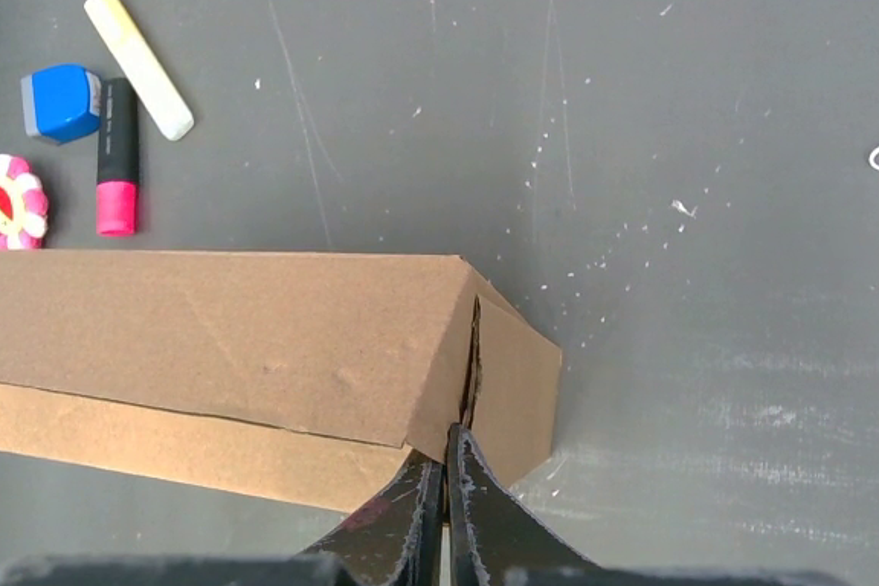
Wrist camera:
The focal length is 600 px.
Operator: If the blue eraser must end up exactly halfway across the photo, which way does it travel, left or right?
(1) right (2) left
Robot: 1
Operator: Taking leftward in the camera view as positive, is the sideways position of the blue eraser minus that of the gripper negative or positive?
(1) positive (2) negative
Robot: 1
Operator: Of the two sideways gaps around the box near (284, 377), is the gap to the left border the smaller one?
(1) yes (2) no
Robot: 1
